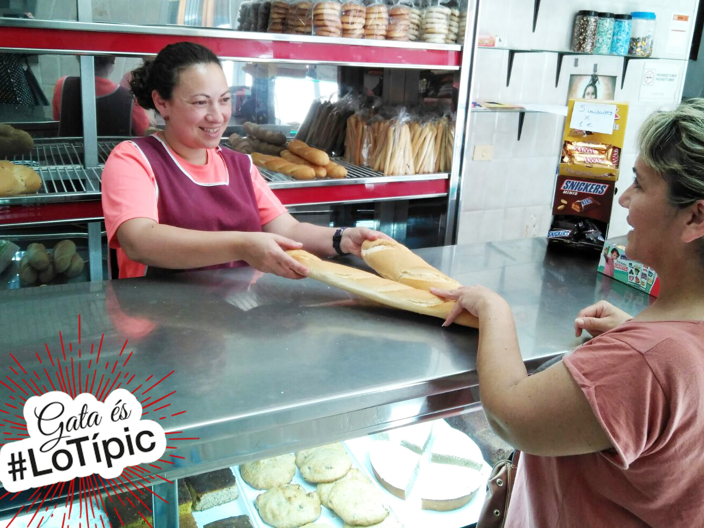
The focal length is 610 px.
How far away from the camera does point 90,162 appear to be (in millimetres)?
2342

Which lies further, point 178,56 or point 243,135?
point 243,135

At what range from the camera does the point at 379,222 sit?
3.31 m

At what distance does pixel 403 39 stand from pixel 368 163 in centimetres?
62

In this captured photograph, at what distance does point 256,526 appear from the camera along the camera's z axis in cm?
133

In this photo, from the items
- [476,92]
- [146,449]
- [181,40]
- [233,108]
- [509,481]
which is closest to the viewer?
[146,449]

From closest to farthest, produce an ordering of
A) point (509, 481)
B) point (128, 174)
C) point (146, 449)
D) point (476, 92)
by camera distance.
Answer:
point (146, 449) < point (509, 481) < point (128, 174) < point (476, 92)

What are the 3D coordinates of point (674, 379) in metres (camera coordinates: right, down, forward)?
(0.42, 0.15, 0.77)

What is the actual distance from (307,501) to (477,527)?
386 millimetres

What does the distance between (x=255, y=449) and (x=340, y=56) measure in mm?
1947

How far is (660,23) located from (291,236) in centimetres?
326

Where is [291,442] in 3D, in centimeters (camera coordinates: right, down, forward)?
(-10, 28, 97)

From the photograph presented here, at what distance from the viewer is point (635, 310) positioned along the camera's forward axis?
1443mm

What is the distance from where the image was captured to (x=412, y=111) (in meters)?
3.06

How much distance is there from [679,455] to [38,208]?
2127mm

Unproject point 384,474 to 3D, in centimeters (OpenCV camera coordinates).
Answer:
(8, 51, 147)

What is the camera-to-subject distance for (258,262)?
1469mm

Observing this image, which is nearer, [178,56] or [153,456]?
[153,456]

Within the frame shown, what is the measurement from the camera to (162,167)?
183cm

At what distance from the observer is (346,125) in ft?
10.2

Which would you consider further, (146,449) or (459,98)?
(459,98)

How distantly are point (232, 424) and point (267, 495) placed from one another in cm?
55

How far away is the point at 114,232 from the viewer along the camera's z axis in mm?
1668
